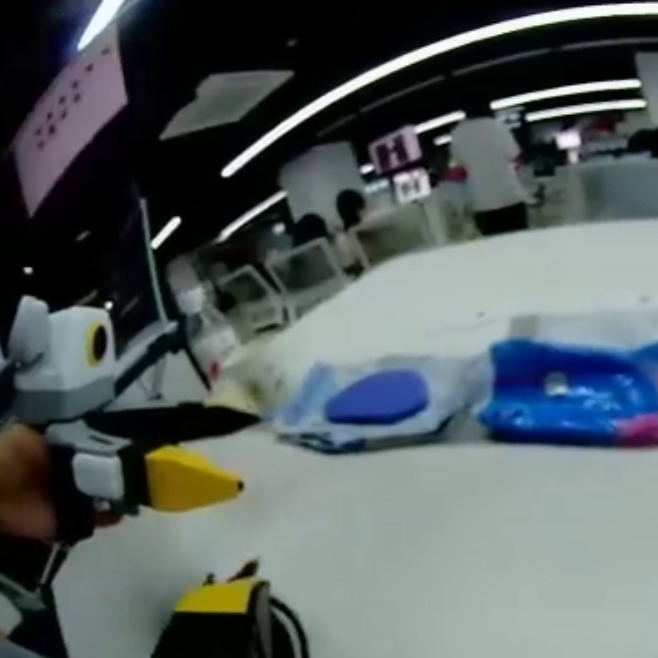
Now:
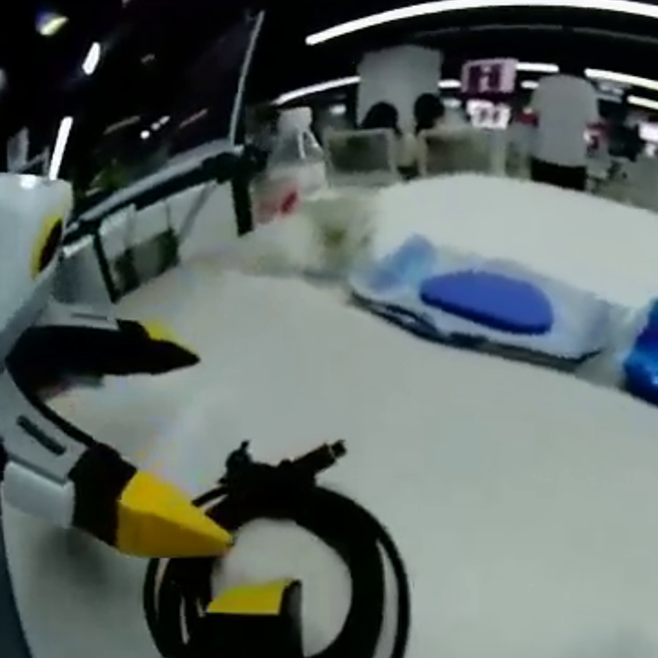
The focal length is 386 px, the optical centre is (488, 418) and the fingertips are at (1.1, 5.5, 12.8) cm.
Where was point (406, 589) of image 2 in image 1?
out of view
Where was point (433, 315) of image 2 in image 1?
[332, 431]
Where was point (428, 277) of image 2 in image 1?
[329, 398]
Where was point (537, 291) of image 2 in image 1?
[414, 375]
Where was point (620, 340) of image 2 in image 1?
[477, 394]
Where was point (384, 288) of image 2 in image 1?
[296, 420]
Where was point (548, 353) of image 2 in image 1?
[415, 433]
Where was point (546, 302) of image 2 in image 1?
[422, 382]
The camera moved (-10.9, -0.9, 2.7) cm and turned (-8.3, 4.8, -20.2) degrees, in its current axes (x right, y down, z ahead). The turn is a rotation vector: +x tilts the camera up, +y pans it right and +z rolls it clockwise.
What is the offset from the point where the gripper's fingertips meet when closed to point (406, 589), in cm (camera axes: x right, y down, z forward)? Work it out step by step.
In image 1: out of view, so can't triangulate
Estimated depth ~ 13.5 cm
Right of the camera ~ -3.1 cm
Down from the camera ~ 6.5 cm
Offset = (right, down, depth) - fingertips = (-3.1, 6.5, 13.5) - (1.1, 5.5, 12.8) = (-4.2, 1.0, 0.7) cm
Between the fingers? maybe
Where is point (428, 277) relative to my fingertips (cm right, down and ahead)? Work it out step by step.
In image 1: (329, 398)
Lens distortion: small
Without the rotation = (329, 398) rotated by (8.3, -4.8, 20.2) degrees = (313, 276)
Parallax in x = 313 - 428 = -115 px
Pixels from centre = 313 - 488 = -175 px
Depth = (focal length * move right - pixels from centre * move ahead) / parallax = (386 * (-10.9) - (-175) * 2.7) / (-115) = (-4207.4 - (-472.5)) / (-115) = -3734.9 / (-115) = 32.5 cm
Right of the camera ~ -5.4 cm
Down from the camera ~ -12.6 cm
Offset = (right, down, depth) - fingertips = (-5.4, -12.6, 32.5) - (1.1, 5.5, 12.8) = (-6.5, -18.1, 19.7) cm
Between the fingers? no
